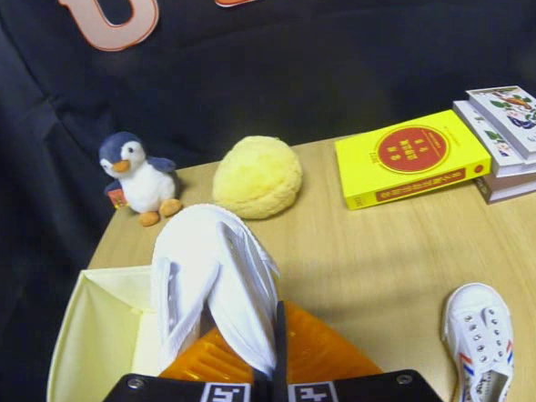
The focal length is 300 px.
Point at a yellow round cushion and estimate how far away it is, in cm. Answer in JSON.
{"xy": [257, 180], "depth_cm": 48.4}
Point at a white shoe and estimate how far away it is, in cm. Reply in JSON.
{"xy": [475, 326], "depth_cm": 24.0}
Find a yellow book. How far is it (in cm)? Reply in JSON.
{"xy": [402, 159], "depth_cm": 48.4}
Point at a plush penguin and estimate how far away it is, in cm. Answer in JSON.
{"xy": [144, 173], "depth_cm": 57.5}
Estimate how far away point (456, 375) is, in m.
0.232
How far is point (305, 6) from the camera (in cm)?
51.7
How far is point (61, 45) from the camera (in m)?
0.614
